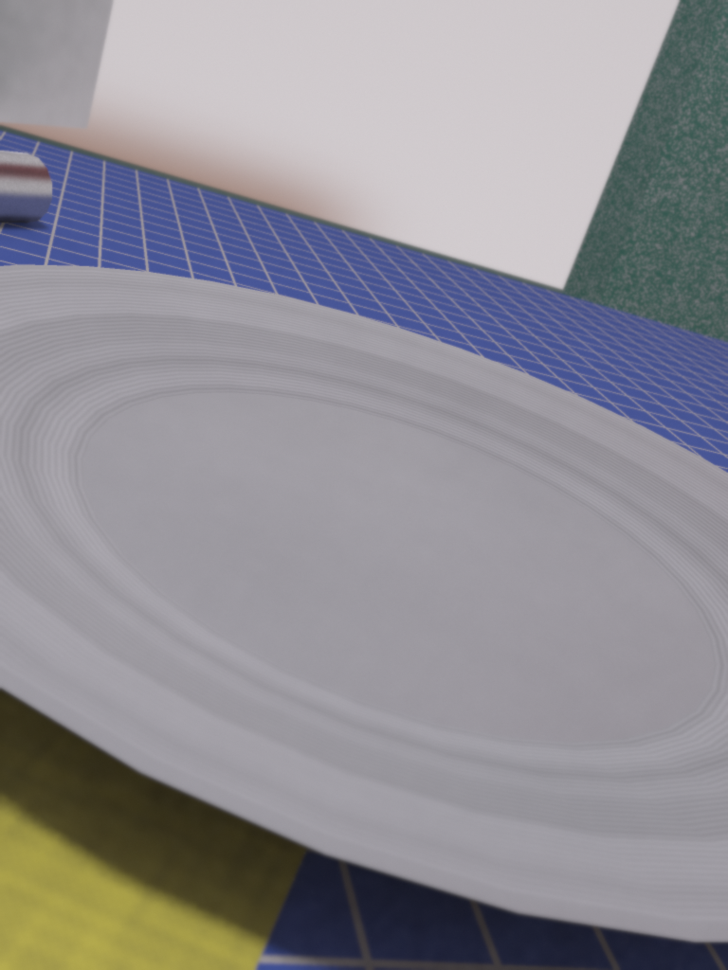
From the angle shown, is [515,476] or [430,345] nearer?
[515,476]

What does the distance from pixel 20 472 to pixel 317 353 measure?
14.6cm

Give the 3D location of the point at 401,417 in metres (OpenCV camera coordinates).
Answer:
(0.012, -0.021, 0.319)

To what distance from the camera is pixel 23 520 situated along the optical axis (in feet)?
0.59

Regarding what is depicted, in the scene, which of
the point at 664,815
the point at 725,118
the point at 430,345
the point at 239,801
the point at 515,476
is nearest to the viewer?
the point at 239,801

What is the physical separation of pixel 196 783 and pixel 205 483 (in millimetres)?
119

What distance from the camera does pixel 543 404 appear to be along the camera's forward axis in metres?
0.34

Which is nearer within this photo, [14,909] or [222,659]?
[14,909]

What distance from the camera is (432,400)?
0.33m

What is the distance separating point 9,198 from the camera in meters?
0.38

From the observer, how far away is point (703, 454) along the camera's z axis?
16.63 inches

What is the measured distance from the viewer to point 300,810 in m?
0.12

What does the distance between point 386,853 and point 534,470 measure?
206 mm

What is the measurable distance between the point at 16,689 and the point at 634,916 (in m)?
0.08

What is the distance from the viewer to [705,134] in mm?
1788

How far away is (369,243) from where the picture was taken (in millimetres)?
634

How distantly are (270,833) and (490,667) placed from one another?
6.7 cm

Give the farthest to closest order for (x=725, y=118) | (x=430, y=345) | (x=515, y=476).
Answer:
(x=725, y=118) → (x=430, y=345) → (x=515, y=476)

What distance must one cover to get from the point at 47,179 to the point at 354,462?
8.24 inches

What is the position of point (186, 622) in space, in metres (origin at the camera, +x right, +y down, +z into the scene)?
(-0.031, 0.024, 0.174)

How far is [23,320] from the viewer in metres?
0.26

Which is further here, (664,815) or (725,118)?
(725,118)

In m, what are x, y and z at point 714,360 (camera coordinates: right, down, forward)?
(0.226, -0.080, 0.653)
